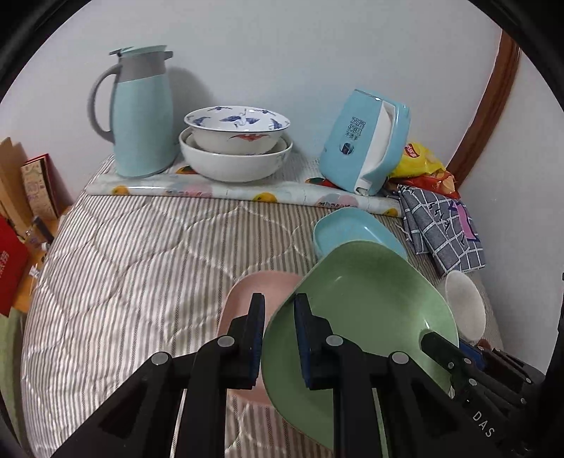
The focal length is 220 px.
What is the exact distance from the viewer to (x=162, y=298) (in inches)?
8.49

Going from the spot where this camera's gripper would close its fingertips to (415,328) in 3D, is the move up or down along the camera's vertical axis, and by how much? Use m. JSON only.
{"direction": "down", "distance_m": 0.035}

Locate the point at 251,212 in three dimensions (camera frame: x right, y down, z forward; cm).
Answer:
(-4.1, -4.9, 32.5)

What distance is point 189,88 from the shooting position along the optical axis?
327mm

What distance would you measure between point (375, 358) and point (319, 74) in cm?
47.7

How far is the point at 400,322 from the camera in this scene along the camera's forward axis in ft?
0.485

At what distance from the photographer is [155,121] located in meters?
0.270

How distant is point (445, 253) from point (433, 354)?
0.252 metres

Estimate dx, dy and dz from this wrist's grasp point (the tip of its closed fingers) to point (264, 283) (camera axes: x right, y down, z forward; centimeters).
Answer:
(-1.5, 0.8, 10.3)

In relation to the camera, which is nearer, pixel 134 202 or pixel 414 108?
pixel 134 202

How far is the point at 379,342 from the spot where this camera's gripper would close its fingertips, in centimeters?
8.5

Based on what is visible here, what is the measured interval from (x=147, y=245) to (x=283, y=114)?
1.210 ft

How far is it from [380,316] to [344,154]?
0.304m

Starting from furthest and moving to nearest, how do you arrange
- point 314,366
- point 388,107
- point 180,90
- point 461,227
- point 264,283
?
point 461,227 → point 180,90 → point 388,107 → point 264,283 → point 314,366

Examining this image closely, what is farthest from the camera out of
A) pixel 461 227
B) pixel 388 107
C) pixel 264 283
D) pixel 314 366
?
pixel 461 227

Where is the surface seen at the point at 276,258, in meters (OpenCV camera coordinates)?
(-0.003, 0.017, 0.281)

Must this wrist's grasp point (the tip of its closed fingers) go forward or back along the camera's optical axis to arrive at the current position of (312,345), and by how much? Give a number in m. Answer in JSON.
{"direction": "back", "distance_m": 0.054}

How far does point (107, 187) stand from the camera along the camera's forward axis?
274mm

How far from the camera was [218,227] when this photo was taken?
0.292m

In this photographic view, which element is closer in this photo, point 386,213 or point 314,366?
point 314,366

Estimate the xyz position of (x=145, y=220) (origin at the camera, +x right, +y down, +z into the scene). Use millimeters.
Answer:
(-196, -37, 274)

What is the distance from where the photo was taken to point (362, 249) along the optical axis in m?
0.152

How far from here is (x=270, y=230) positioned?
310mm

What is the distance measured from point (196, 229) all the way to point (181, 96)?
0.989 feet

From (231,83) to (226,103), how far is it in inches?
1.79

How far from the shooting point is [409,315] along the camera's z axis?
0.493ft
